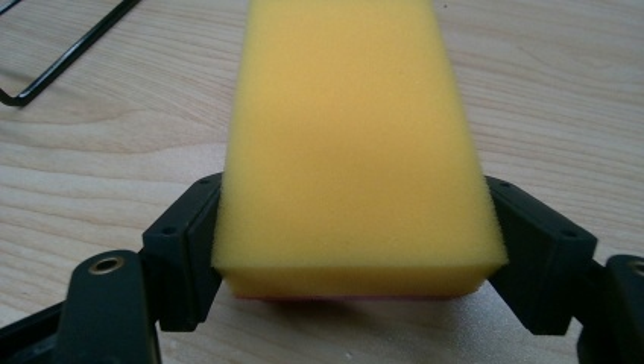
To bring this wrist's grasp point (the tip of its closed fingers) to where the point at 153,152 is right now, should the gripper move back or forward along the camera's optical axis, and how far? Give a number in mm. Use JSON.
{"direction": "forward", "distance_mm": 22}

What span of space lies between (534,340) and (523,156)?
0.222ft

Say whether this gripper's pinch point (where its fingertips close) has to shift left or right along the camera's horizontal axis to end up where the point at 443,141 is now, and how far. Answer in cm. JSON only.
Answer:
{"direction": "right", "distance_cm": 2.2}

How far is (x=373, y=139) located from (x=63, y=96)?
15.1 cm

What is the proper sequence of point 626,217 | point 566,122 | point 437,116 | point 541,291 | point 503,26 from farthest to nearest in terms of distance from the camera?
point 503,26 → point 566,122 → point 626,217 → point 437,116 → point 541,291

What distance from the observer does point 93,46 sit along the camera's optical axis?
0.17 m

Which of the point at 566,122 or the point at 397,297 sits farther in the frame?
the point at 566,122

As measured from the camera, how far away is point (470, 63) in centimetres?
15.6

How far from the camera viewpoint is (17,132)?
0.14m

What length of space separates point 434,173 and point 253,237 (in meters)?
0.04

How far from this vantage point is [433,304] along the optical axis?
102mm

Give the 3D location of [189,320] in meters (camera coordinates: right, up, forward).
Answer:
(-0.027, -0.028, 0.067)

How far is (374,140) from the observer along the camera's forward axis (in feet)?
0.27

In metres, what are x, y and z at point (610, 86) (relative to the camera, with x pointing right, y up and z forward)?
(0.130, 0.044, 0.147)

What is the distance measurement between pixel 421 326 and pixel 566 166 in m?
0.09

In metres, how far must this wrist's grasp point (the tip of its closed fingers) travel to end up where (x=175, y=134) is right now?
0.08

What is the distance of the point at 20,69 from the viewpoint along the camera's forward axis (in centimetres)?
16.1

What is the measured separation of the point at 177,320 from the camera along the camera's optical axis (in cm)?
6.8

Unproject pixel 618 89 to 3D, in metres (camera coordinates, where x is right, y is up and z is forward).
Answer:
(0.132, 0.042, 0.145)

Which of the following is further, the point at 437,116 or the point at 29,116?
the point at 29,116

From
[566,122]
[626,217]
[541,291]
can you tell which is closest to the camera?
[541,291]

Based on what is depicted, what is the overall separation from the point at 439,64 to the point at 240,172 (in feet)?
0.21

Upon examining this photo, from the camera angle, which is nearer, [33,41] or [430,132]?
[430,132]

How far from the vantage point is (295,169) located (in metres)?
0.08

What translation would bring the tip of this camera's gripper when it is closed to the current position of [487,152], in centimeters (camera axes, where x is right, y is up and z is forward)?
(5.8, 2.0, 1.8)

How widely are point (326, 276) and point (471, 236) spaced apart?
33mm

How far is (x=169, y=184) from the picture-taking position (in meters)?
0.13
